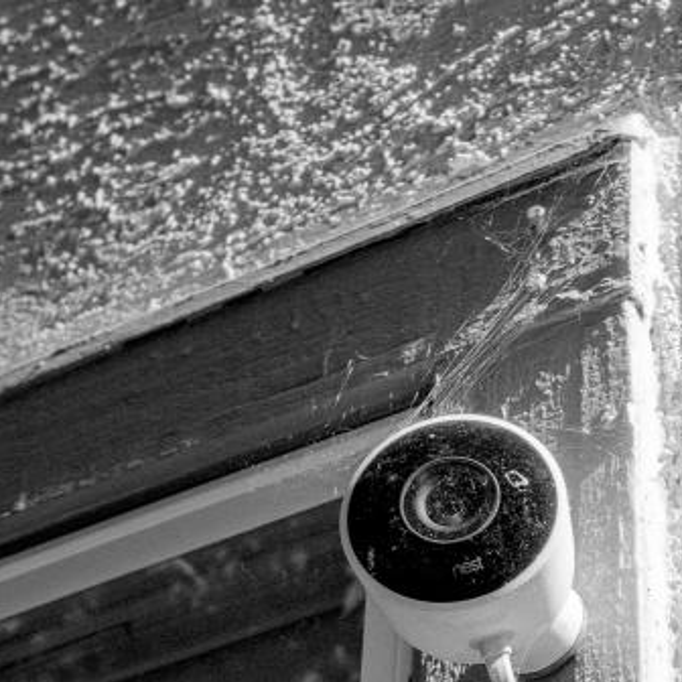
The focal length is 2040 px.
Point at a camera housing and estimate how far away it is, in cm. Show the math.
Pixel: (465, 542)
Opposite edges: (392, 435), (553, 666)
Apparent size = √((553 - 392)² + (666 - 435)²) = 282 px
Actual size ≈ 8.9 cm
Distance = focal length × actual size / apparent size = 2040 × 8.9 / 282 = 64.4 cm
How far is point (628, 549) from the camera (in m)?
0.700
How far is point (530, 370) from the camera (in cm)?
76.7
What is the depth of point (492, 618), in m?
0.642
